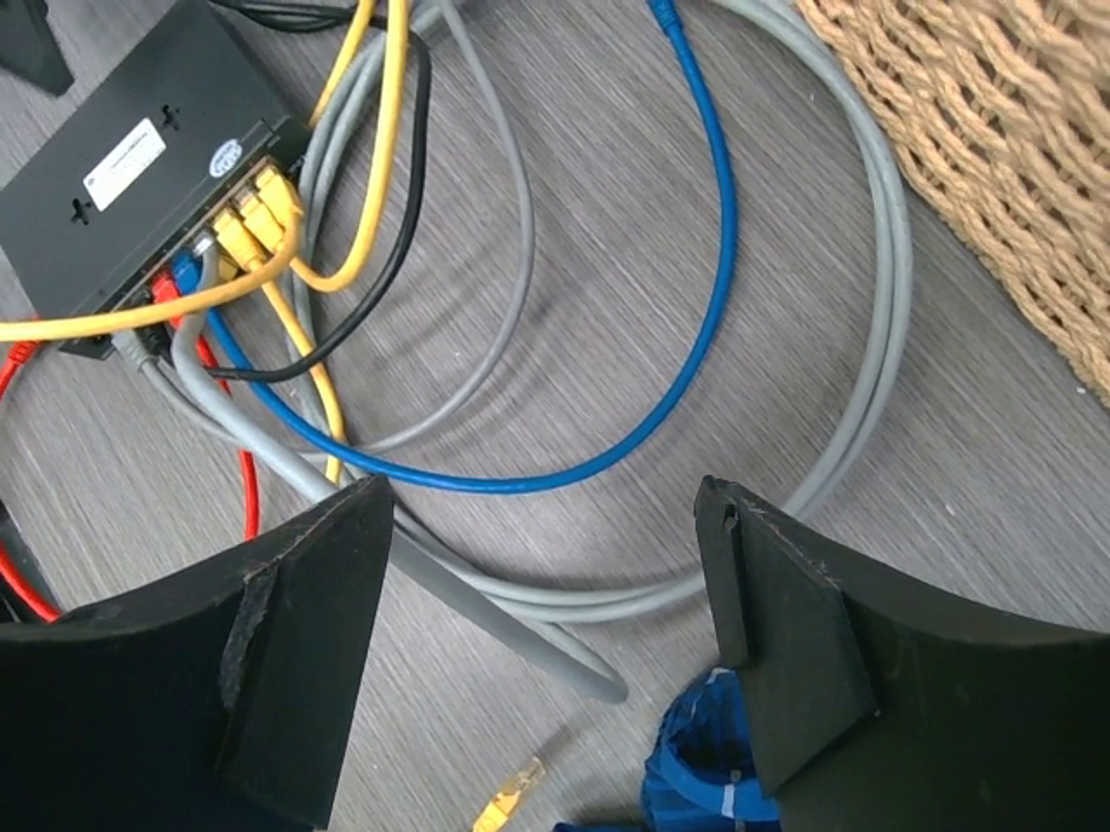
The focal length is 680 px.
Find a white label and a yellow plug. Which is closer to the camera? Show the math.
White label: pixel (141, 146), depth ≈ 31.8 cm
Yellow plug: pixel (514, 789), depth ≈ 26.8 cm
Comparison: 26.8 < 31.8
Closer to the camera: yellow plug
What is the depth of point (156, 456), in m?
0.341
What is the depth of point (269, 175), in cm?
30.5
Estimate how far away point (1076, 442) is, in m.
0.251
